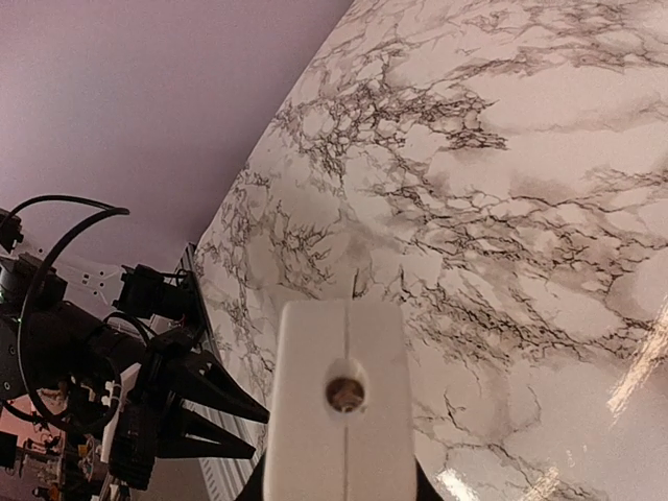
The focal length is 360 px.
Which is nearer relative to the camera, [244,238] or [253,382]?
[253,382]

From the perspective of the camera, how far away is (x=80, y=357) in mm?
226

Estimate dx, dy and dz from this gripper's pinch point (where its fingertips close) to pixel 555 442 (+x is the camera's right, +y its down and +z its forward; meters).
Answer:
(0.127, 0.058, 0.060)

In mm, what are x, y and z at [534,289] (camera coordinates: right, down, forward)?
(134, 26, 203)

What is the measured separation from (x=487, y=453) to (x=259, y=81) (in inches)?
30.19

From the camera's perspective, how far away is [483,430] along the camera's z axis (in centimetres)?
19.1

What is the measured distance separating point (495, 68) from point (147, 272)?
578mm

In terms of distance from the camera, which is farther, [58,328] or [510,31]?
[510,31]

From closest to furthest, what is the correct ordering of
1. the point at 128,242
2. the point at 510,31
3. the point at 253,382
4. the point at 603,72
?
the point at 603,72 → the point at 510,31 → the point at 253,382 → the point at 128,242

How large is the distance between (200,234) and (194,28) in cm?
46.6

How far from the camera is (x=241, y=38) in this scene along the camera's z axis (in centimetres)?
66.7

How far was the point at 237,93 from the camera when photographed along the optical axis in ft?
2.335

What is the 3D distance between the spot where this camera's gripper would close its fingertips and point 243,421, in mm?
333

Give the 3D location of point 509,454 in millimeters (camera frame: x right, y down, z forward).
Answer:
(110, 123, 171)

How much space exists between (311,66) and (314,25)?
0.148 metres

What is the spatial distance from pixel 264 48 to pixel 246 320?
1.904 feet

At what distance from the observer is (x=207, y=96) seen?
68.7cm

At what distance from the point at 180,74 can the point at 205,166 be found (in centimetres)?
21.0

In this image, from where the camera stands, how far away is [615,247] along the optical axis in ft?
0.551

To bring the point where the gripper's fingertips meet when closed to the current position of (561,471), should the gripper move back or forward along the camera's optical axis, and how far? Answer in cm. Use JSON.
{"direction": "forward", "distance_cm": 4.9}

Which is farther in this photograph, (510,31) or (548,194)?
(510,31)

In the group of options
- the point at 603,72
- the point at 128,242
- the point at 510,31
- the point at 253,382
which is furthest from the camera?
the point at 128,242

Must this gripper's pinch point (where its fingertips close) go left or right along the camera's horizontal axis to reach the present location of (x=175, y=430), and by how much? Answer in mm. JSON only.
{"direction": "left", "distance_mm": 118}

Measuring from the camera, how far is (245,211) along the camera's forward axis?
610 mm

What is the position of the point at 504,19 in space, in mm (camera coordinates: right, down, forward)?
(194, -248, 303)

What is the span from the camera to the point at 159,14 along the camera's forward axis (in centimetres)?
57.1

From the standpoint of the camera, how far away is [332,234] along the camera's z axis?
0.392m
